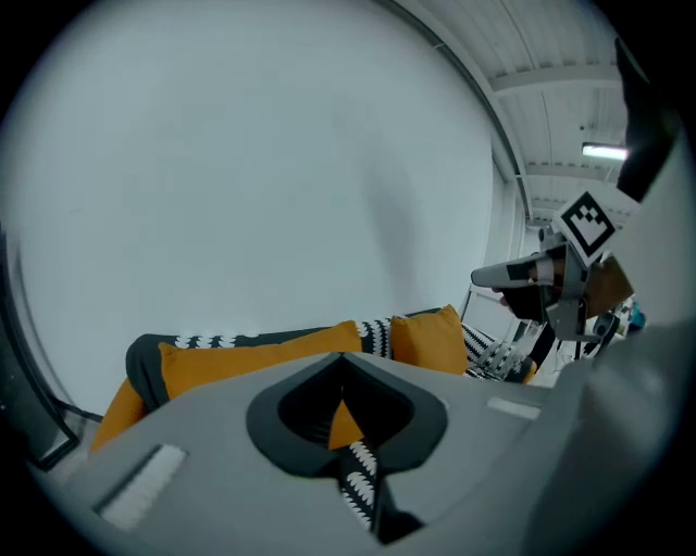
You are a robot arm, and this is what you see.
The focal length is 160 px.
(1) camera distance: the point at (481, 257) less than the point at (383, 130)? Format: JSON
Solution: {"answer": false}
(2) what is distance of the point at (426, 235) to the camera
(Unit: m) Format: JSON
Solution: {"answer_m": 0.757}
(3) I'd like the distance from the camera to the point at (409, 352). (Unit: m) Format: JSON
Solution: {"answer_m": 0.537}
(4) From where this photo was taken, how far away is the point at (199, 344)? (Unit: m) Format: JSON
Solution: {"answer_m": 0.345}
